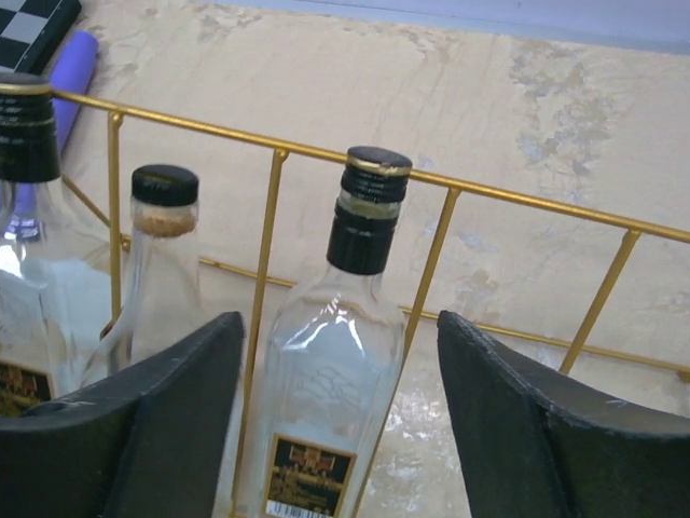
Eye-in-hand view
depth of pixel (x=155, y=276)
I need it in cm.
Looks like 22.2 centimeters.
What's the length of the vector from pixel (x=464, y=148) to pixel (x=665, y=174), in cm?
I'd say 20.2 centimeters.
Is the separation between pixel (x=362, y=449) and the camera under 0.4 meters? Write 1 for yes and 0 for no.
1
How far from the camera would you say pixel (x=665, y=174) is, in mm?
About 465 millimeters.
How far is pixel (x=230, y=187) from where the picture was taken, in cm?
44.8 centimeters or so.
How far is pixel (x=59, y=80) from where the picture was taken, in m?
Roughly 0.451 meters from the viewpoint.
